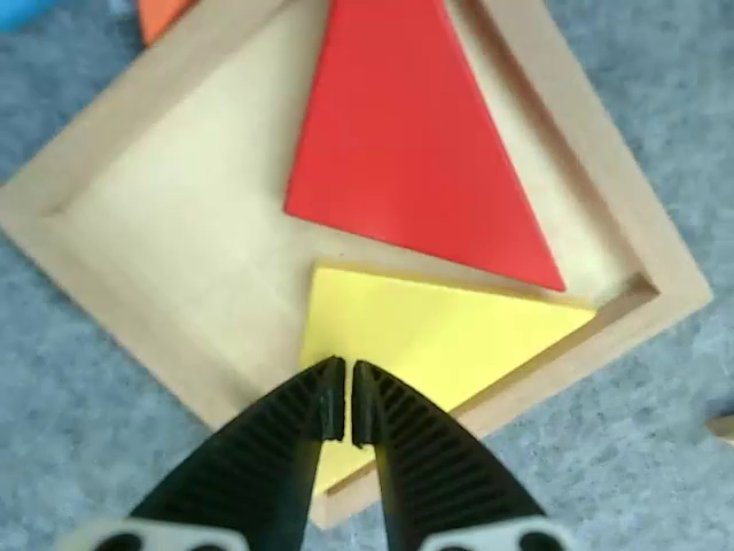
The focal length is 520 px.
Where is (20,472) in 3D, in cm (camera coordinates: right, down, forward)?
(-10.6, 5.8, 15.1)

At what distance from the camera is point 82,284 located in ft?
0.405

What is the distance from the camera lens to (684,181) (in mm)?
125

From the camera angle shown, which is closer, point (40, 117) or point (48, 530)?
point (40, 117)

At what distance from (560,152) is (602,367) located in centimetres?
6.2

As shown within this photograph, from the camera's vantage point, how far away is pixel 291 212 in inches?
4.61

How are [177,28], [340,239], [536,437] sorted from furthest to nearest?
[536,437] → [340,239] → [177,28]

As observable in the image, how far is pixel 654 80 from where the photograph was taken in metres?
0.118

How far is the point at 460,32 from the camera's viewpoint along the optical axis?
0.109 m

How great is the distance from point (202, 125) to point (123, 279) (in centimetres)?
4.3

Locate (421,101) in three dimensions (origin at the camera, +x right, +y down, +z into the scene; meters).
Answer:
(0.009, -0.037, 0.110)

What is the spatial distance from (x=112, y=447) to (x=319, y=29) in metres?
0.126

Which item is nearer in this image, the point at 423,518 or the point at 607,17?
the point at 423,518

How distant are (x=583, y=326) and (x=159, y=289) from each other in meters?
0.107

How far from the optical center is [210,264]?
12.9 centimetres

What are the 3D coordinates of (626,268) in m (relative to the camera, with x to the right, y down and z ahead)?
(0.059, -0.002, 0.125)

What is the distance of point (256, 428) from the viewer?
0.319 feet

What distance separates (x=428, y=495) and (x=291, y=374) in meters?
0.064

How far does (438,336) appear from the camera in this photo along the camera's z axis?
129mm

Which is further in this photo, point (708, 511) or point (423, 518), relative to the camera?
point (708, 511)

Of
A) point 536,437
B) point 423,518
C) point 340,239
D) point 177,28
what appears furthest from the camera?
point 536,437

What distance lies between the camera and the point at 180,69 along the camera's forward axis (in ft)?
0.356

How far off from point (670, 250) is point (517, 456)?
2.81 inches
